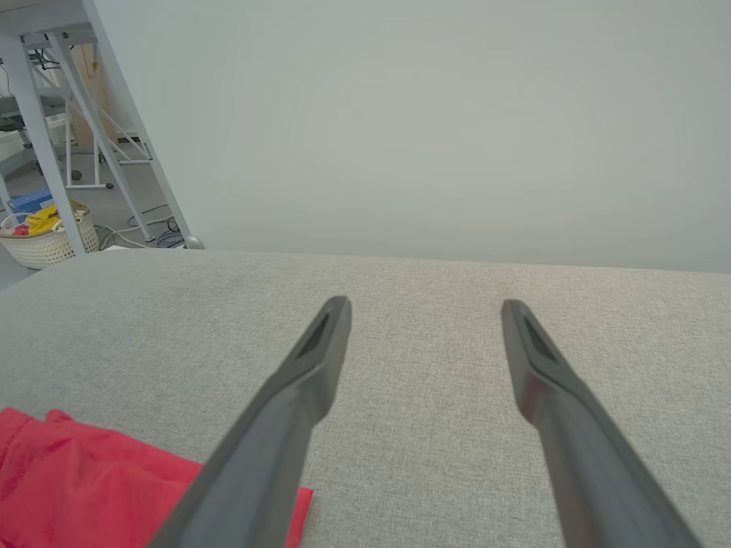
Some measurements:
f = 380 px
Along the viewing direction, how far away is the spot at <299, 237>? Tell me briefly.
The range from the camera to the spot at <299, 237> is 0.818 metres.
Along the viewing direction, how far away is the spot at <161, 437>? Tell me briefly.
The range from the camera to the spot at <161, 437> is 0.303 metres.
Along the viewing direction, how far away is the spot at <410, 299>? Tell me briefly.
The range from the camera to the spot at <410, 299> is 0.401 metres.
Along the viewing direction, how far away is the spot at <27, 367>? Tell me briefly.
The range from the camera to the spot at <27, 367> is 0.401 metres.
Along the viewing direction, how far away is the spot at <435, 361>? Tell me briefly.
The range from the camera to the spot at <435, 361> is 0.320 metres.
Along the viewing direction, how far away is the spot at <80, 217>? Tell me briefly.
The range from the camera to the spot at <80, 217> is 1.451 metres.
